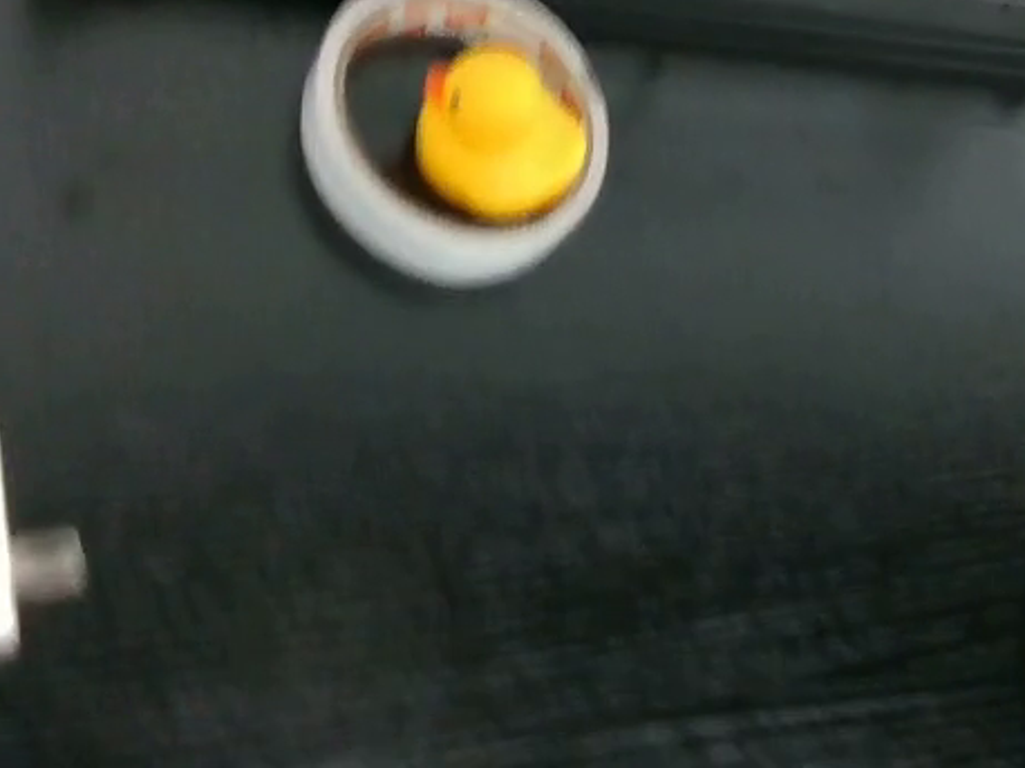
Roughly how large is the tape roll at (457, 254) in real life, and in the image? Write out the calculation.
Real size: about 10.1 cm
Opposite edges: (338, 11), (565, 237)
Size in pixels = sqrt((565 - 338)^2 + (237 - 11)^2) = 320 px
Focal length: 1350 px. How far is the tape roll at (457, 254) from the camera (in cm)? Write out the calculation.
Distance from the camera = focal length * real size / size in pixels = 1350 * 10.1 / 320 = 42.6 cm
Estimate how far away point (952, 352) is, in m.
0.489
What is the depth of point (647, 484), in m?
0.417
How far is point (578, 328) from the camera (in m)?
0.428
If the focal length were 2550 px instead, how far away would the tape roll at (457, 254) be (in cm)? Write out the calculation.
Distance from the camera = focal length * real size / size in pixels = 2550 * 10.1 / 320 = 80.5 cm
